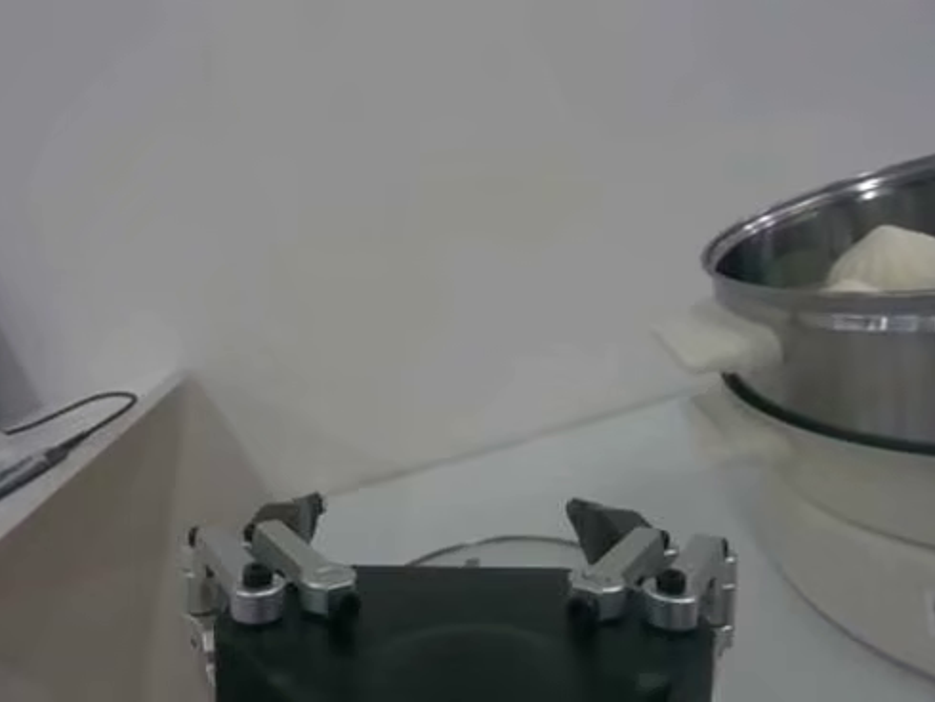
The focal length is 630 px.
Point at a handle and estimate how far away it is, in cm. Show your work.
Location: (714, 342)
Edges: (659, 339), (773, 332)
Size in the image = √((773 − 659)² + (339 − 332)²) = 114 px
Physical size ≈ 5.9 cm
Depth = focal length × physical size ÷ size in the image = 630 × 5.9 ÷ 114 = 32.6 cm
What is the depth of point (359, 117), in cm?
64.4
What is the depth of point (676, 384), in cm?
69.4
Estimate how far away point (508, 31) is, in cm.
61.1
